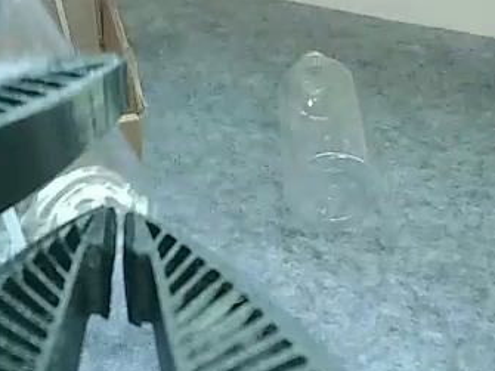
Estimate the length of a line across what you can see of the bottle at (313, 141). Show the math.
Physical size ≈ 4.3 cm
Edges: (283, 145), (364, 135)
Apparent size = √((364 - 283)² + (145 - 135)²) = 82 px
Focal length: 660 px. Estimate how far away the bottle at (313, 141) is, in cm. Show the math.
Depth = focal length × physical size / apparent size = 660 × 4.3 / 82 = 34.6 cm
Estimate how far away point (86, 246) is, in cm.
11.1
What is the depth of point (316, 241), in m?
0.29
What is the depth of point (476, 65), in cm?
40.2
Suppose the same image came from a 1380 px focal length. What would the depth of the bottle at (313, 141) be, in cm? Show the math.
Depth = focal length × physical size / apparent size = 1380 × 4.3 / 82 = 72.4 cm
